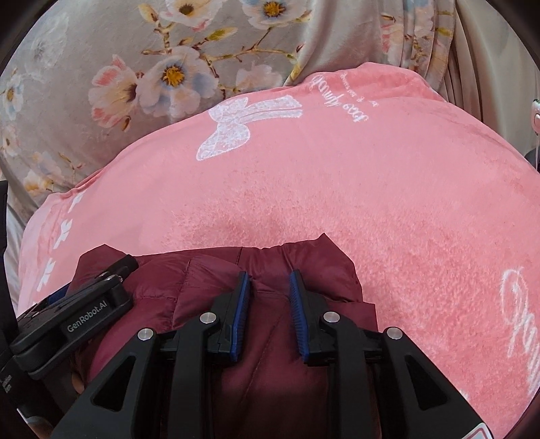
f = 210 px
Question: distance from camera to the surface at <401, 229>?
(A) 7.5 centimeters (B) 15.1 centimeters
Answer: B

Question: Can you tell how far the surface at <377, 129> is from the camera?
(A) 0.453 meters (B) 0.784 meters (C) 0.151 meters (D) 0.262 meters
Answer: D

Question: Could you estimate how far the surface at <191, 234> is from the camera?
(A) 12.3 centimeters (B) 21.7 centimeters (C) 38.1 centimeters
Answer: B

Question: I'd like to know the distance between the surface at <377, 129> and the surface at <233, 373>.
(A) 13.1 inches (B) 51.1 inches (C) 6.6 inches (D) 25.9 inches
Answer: A

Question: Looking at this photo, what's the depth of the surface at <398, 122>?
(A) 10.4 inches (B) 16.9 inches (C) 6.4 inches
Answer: A

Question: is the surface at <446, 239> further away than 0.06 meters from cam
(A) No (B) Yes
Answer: B

